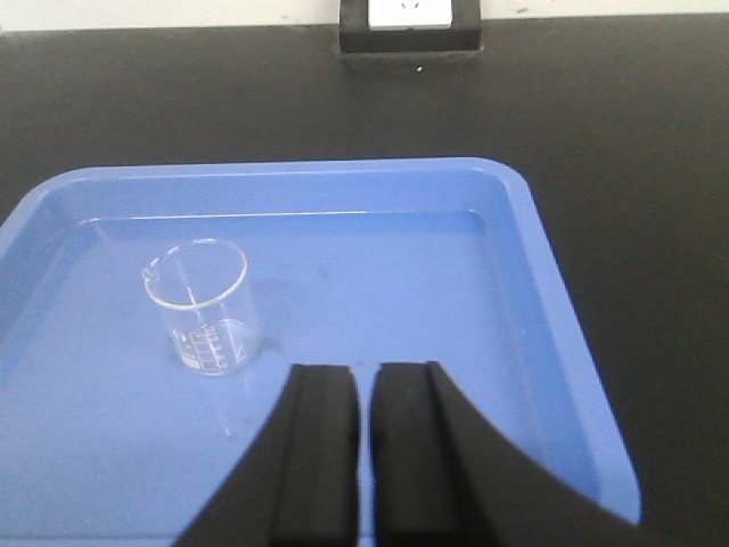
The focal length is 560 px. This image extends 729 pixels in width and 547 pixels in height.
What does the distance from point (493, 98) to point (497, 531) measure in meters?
0.494

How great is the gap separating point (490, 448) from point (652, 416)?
0.237m

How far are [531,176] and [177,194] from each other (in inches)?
10.14

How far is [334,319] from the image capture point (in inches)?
12.92

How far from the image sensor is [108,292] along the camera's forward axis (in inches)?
13.82

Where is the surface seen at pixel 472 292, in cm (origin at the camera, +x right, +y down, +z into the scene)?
(6.6, 2.1, 34.2)

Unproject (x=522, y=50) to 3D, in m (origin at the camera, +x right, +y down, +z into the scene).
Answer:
(0.163, -0.213, 0.582)

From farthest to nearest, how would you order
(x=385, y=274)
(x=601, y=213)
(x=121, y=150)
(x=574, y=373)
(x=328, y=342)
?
(x=121, y=150) > (x=601, y=213) > (x=385, y=274) > (x=328, y=342) > (x=574, y=373)

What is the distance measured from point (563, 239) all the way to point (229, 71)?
14.92 inches

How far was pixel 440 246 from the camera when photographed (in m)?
0.370

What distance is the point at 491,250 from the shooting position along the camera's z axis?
0.366 meters

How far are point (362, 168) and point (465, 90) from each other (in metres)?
0.198

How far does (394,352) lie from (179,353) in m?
0.117

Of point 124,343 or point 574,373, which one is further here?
point 124,343

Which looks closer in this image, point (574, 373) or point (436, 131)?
point (574, 373)

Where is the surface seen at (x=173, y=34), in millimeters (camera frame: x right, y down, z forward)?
(-216, -254, 645)

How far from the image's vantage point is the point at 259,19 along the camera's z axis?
2.170 ft

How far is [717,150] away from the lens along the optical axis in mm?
440

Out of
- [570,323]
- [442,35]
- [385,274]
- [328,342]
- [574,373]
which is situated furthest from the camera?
[442,35]

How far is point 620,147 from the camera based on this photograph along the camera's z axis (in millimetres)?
449

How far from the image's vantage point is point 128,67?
1.914 feet

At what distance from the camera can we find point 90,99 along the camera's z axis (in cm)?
53.7

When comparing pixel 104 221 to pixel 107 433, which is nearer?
pixel 107 433
